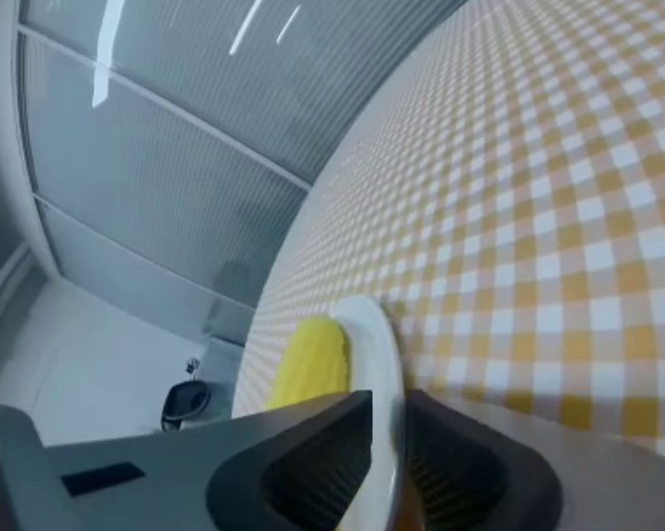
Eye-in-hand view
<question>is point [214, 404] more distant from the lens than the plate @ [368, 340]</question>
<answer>Yes</answer>
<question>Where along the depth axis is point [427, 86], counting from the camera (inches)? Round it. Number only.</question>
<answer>12</answer>
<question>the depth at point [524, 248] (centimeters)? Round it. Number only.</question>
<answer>9</answer>
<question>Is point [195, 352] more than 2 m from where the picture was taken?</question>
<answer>Yes</answer>
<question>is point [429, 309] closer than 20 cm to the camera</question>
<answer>Yes</answer>
